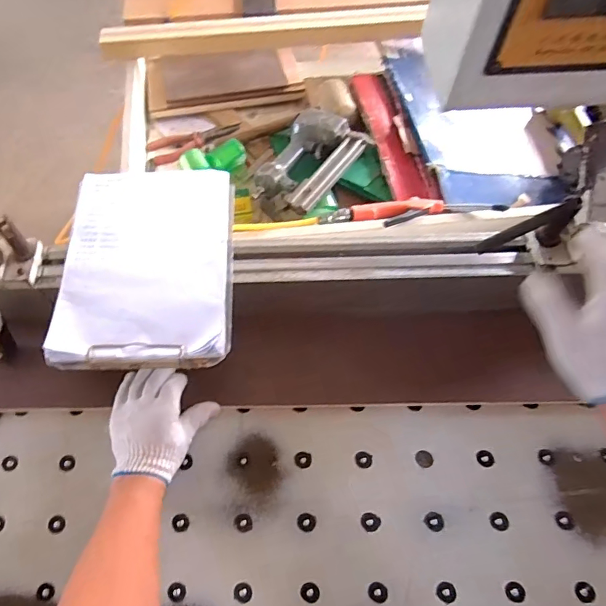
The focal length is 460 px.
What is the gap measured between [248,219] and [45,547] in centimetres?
62.2

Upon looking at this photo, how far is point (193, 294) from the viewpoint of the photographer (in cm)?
56.2

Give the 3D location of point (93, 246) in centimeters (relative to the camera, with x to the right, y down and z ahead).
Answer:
(-28.2, -7.4, 59.5)

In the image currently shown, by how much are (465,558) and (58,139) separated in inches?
87.06

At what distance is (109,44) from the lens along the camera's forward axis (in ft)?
3.062

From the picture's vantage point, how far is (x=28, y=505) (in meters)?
0.516

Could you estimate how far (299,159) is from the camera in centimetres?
90.7

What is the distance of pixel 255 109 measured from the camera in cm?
104.6

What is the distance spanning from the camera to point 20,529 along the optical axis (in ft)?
1.650

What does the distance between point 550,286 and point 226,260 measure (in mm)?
366

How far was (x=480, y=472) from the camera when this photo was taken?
60.2cm

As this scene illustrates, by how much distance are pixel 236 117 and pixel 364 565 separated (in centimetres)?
89.2

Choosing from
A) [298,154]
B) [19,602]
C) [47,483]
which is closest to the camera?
[19,602]

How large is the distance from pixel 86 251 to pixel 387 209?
0.478m

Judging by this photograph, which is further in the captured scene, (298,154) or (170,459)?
(298,154)

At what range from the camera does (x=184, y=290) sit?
56.4 cm

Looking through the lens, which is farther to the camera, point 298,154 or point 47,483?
point 298,154

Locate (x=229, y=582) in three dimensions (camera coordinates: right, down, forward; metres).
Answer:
(-0.087, 0.328, 0.497)

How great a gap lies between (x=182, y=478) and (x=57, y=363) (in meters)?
0.211

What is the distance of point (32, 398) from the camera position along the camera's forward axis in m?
0.585

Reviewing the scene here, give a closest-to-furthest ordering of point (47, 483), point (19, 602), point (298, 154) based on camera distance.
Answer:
point (19, 602) < point (47, 483) < point (298, 154)

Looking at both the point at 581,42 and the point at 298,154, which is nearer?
the point at 581,42

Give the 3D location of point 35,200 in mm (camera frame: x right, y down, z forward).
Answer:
(-1074, -405, 1774)
